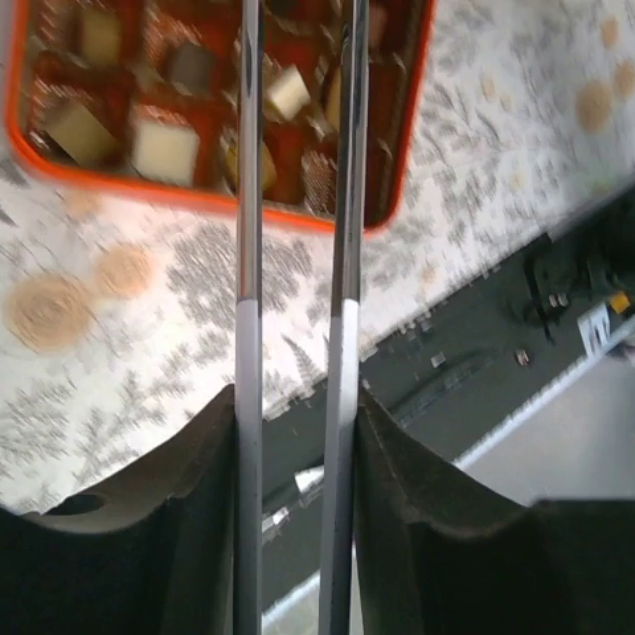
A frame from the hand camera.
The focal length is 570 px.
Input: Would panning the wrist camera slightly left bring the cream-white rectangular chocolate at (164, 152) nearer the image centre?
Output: yes
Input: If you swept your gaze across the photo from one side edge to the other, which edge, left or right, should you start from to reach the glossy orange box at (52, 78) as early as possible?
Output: left
